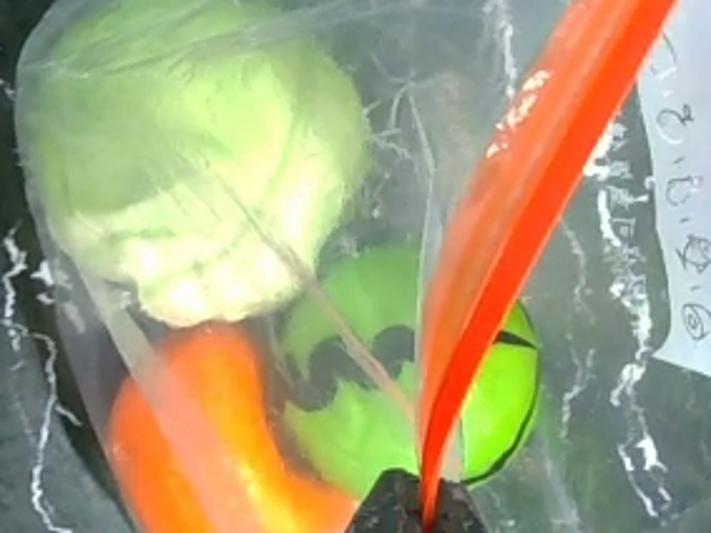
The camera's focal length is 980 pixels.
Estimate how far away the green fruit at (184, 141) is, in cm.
30.4
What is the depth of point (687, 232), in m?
0.444
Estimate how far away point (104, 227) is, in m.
0.298
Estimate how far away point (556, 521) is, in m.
0.438
